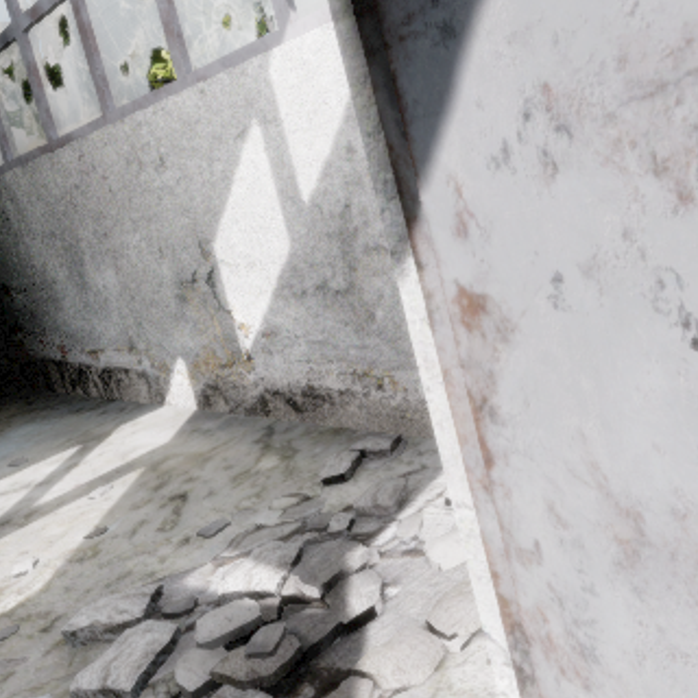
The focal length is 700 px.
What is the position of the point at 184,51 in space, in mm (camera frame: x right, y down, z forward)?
(-1209, -2229, 5158)

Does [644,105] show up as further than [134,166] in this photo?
No

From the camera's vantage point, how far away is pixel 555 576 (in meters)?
1.42

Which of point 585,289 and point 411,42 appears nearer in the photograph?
point 585,289

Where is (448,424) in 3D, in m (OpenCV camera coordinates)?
(0.24, 0.16, 1.63)

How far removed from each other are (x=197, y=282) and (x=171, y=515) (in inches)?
81.5

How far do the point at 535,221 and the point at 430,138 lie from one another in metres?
0.28

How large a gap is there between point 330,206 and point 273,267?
2.79 ft

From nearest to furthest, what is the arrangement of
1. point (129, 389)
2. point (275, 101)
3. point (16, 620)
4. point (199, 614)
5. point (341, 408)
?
point (199, 614), point (16, 620), point (275, 101), point (341, 408), point (129, 389)

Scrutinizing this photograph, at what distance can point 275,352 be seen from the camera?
216 inches

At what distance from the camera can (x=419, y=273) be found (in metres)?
1.49

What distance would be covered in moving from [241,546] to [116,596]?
591 mm

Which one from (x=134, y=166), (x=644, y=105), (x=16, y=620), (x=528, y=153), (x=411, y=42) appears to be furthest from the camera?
(x=134, y=166)

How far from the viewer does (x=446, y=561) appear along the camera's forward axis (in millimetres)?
3100

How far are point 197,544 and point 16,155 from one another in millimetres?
5955

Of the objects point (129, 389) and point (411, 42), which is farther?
point (129, 389)

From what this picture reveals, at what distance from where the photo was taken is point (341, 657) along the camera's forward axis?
111 inches

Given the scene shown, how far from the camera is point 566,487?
129 cm

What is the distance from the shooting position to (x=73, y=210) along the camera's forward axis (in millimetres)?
7273

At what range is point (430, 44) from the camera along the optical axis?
1171 mm

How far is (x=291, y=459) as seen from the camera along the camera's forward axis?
192 inches

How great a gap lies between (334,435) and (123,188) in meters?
3.04

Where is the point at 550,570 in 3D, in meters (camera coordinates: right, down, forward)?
(0.41, 0.43, 1.42)
